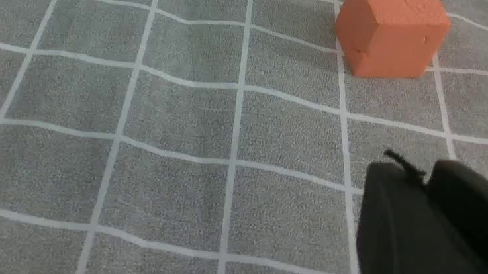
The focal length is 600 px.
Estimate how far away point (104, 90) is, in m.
0.26
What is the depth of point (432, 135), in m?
0.27
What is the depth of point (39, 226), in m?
0.21
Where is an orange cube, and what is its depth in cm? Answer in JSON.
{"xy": [391, 24], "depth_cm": 26.3}
